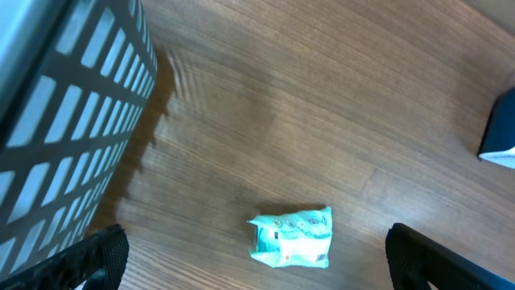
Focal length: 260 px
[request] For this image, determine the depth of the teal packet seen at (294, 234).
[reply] Approximately 31.8 cm.
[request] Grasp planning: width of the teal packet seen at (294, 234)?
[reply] Approximately 6.2 cm.
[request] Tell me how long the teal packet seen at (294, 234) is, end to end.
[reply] Approximately 9.8 cm.
